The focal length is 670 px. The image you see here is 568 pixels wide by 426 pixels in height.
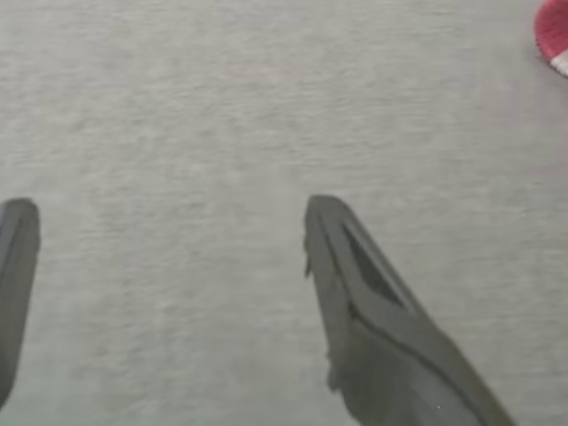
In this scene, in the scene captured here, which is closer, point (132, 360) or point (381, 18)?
point (132, 360)

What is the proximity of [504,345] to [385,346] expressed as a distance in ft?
0.28

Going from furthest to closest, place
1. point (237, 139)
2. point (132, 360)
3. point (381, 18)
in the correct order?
point (381, 18), point (237, 139), point (132, 360)

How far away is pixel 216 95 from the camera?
0.20 meters

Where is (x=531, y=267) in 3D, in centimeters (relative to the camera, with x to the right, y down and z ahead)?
(5.8, 1.3, 17.4)

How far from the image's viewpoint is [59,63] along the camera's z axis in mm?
207

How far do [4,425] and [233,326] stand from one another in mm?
52

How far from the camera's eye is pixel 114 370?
14.1cm

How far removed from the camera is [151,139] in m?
0.19

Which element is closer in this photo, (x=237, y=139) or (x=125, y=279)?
(x=125, y=279)

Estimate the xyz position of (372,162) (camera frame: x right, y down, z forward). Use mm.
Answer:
(23, -14, 191)

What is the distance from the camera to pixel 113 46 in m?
0.22

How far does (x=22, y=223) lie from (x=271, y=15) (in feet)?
0.55

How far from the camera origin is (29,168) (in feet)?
0.57

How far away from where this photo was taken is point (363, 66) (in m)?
0.22

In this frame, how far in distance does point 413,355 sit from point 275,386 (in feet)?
0.23

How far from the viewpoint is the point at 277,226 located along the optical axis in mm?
171

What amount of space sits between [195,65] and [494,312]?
0.11 meters

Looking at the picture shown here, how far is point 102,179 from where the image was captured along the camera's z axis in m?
0.17

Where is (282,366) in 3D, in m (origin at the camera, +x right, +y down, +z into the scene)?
(-0.001, 0.032, 0.147)

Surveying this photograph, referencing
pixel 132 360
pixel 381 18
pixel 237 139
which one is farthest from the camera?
pixel 381 18

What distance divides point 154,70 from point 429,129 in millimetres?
85
